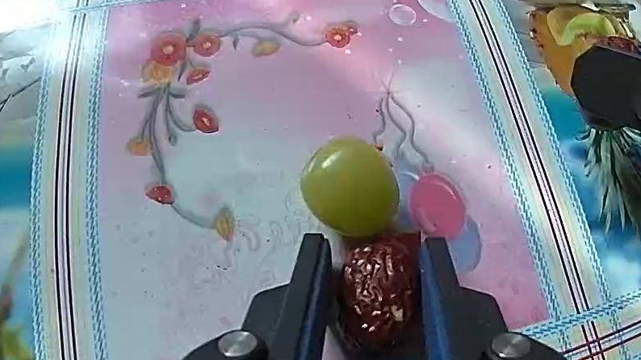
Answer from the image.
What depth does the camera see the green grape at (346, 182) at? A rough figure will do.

0.12 metres.

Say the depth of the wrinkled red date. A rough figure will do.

0.11 metres.

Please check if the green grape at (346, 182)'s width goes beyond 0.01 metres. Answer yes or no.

Yes.

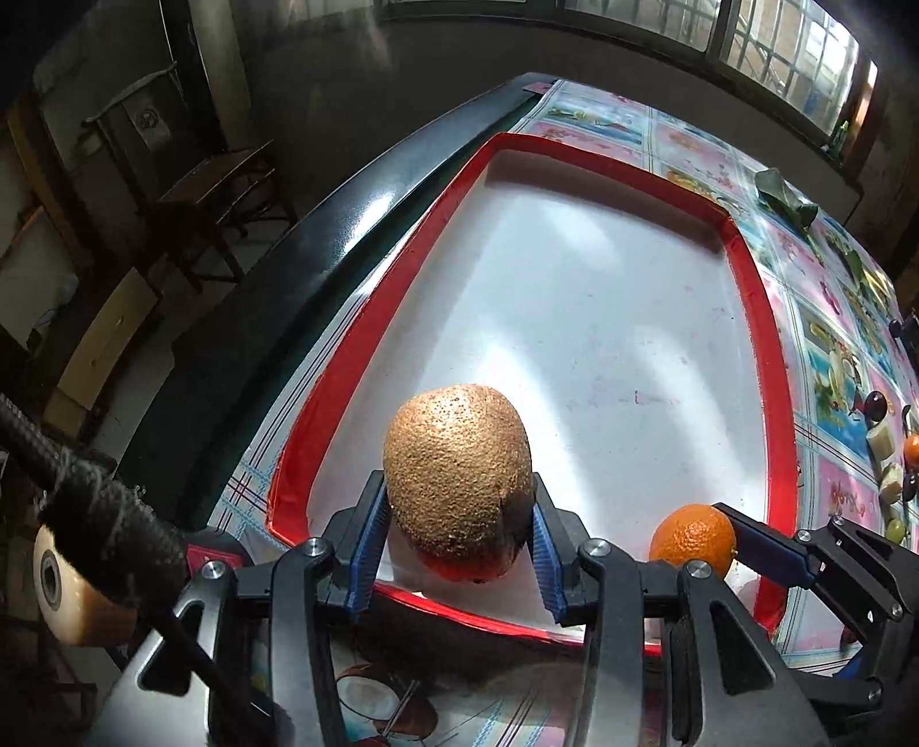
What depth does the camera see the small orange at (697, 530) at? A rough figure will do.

0.09 metres.

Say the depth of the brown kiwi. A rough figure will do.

0.09 metres.

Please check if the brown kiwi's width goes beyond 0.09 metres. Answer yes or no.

No.

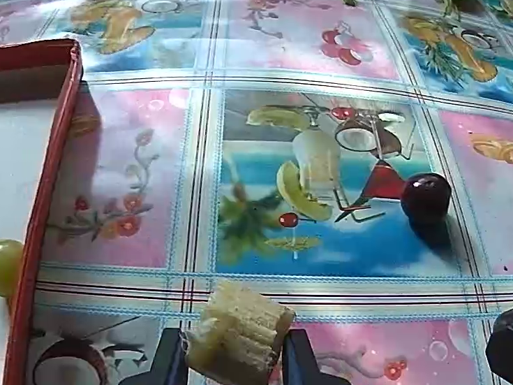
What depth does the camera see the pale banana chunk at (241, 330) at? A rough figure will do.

0.11 metres.

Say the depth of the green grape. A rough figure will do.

0.17 metres.

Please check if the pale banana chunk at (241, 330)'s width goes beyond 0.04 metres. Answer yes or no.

No.

